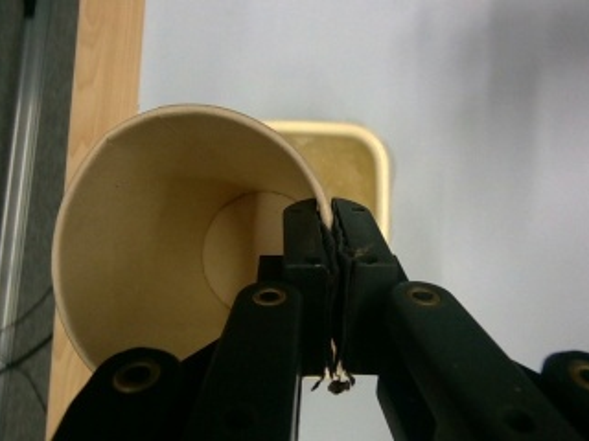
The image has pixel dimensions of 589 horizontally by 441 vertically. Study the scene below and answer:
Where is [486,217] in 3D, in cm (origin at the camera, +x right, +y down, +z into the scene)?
(17.7, -0.3, 37.2)

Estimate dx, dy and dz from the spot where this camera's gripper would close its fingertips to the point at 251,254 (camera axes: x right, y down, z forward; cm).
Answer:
(-2.8, 0.9, 7.8)

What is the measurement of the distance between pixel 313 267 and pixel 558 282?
0.365 meters

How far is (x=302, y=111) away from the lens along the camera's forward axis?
407 millimetres

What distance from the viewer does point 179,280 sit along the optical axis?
0.174 m

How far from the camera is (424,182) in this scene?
38.3cm

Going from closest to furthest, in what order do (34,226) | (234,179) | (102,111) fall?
(234,179), (102,111), (34,226)

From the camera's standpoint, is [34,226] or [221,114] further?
[34,226]

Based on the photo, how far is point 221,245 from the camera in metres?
0.192

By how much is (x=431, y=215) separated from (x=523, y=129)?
11.6 centimetres

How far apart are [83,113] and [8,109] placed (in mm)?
1048

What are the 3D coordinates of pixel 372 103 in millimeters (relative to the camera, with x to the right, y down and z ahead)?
(77, -116, 397)

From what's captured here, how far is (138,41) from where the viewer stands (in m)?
0.462

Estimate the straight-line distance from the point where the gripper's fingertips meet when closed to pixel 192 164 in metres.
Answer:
0.067

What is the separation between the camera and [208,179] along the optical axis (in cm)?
16.9

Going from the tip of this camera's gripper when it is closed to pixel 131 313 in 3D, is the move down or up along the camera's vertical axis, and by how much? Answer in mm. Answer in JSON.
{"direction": "down", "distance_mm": 25}

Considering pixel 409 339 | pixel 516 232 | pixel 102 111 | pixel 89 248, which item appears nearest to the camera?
pixel 409 339

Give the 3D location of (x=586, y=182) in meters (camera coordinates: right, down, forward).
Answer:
(0.262, -0.034, 0.362)

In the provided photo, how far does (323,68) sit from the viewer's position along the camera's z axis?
16.04 inches

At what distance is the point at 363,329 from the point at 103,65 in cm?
49.9

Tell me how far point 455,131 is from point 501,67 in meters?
0.075

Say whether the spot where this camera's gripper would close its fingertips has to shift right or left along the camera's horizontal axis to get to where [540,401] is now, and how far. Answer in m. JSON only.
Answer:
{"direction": "right", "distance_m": 0.025}

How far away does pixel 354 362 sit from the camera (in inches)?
3.29

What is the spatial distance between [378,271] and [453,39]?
387 millimetres

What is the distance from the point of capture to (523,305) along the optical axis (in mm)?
360

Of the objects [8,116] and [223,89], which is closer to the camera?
[223,89]

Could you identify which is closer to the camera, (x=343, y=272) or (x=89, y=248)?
(x=343, y=272)
